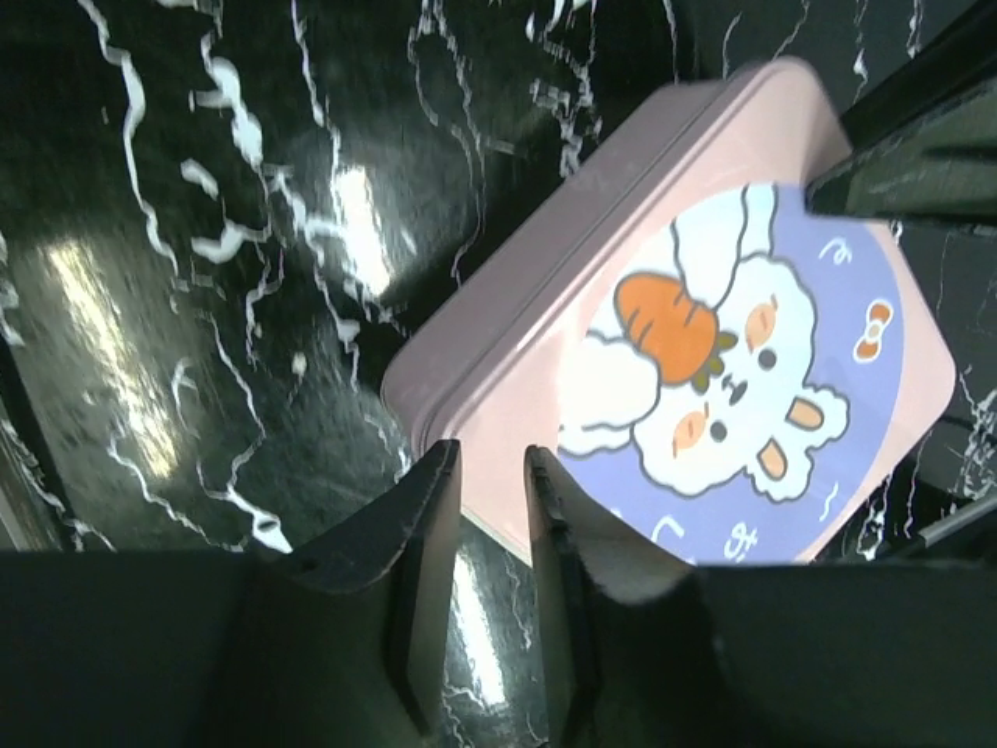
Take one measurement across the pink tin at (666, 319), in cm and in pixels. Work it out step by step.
Real size ≈ 18.4 cm
Edges: (546, 201), (856, 507)
Size in pixels = √((856 - 546)² + (507 - 201)²) = 436 px
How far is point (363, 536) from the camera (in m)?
0.09
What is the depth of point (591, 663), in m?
0.06
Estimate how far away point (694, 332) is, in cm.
20.5
